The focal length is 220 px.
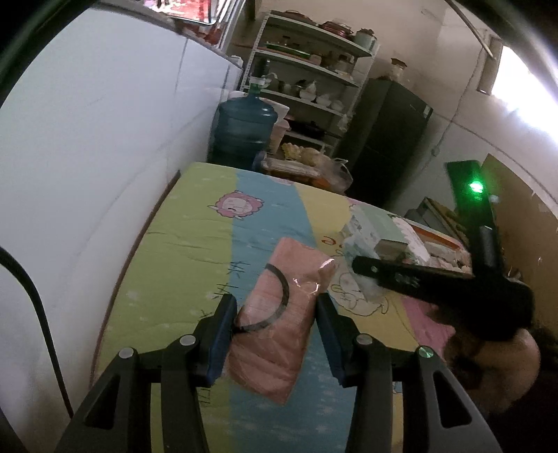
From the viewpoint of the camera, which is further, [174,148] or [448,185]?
[448,185]

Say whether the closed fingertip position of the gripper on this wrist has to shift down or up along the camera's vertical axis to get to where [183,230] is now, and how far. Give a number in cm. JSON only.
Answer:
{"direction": "up", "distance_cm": 5.3}

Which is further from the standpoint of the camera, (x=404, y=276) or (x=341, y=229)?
(x=341, y=229)

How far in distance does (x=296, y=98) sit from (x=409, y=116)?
3.477ft

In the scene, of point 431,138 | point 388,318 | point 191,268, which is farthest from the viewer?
point 431,138

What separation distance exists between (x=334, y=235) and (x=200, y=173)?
0.913ft

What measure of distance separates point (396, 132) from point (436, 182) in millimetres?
622

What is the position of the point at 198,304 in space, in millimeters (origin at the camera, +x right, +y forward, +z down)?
(-80, 202, 61)

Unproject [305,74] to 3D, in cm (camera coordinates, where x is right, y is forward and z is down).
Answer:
(27.3, 156.9, -162.4)

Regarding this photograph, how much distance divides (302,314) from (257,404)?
11.4 centimetres

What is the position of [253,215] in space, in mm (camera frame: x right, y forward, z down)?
(-37, 333, -45)

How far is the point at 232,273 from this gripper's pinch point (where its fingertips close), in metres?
0.124

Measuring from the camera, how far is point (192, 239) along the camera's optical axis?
26.2 cm

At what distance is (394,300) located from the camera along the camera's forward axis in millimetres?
283

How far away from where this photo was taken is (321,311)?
3.98 inches

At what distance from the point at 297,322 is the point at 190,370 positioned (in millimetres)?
57

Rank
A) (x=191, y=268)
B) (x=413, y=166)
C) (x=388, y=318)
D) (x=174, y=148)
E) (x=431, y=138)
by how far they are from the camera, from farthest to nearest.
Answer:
(x=413, y=166) > (x=431, y=138) > (x=174, y=148) > (x=388, y=318) > (x=191, y=268)

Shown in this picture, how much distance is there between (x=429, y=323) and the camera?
26.7cm

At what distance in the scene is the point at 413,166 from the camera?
185.7 cm

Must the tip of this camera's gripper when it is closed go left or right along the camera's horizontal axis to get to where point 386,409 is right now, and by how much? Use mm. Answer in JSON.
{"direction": "right", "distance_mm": 31}

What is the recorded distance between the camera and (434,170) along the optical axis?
5.248ft

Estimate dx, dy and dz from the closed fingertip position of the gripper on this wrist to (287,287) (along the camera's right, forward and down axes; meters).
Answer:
(0.006, -0.016, -0.011)

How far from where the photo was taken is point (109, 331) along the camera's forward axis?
0.145 metres

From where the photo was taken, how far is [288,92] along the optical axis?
1.562 m

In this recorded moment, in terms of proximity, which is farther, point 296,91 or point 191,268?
point 296,91

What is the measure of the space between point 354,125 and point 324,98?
0.461 metres

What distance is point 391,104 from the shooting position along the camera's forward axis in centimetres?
138.4
